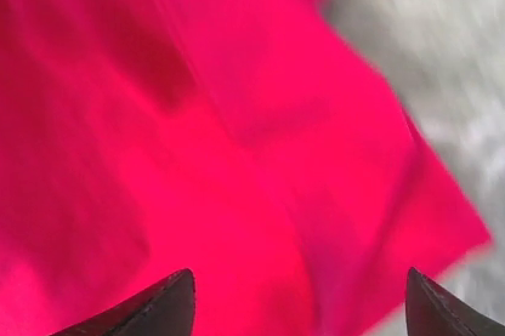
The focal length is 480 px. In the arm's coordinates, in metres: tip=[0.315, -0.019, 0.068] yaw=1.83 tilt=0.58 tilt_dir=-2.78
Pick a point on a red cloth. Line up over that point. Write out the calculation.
Red cloth: pixel (143, 107)
Where the gripper would land: (306, 247)
Gap right in the picture ≈ -0.066 m
Gap up in the picture ≈ 0.051 m
Picture right, in the arm's axes = (cos(yaw), sin(yaw)) = (cos(1.83), sin(1.83)) = (-0.256, 0.967)
Picture up, in the arm's axes = (-sin(yaw), cos(yaw)) = (-0.967, -0.256)
Move = gap right · picture right + gap up · picture up = -0.066 · (-0.256, 0.967) + 0.051 · (-0.967, -0.256) = (-0.032, -0.077) m
Target = tip + move = (0.315, -0.019) + (-0.032, -0.077) = (0.283, -0.096) m
Distance to move = √((-0.032)² + (-0.077)²) = 0.083 m
Lined up already (within 0.02 m)? 0.083 ≥ 0.02, so no
